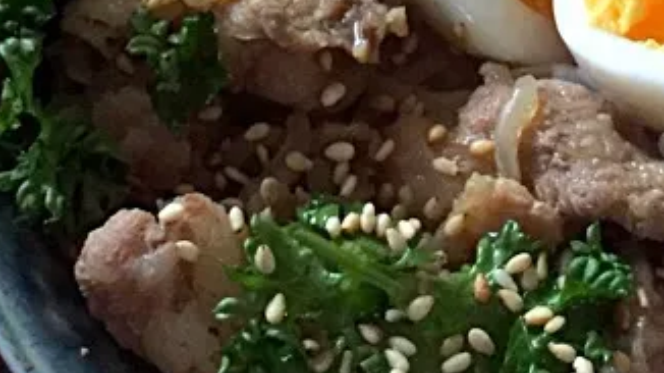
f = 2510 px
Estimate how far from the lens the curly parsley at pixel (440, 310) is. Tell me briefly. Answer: Along the camera's viewing axis, the curly parsley at pixel (440, 310) is 298 millimeters out.
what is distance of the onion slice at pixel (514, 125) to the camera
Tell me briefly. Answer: The onion slice at pixel (514, 125) lies at roughly 308 millimeters from the camera.
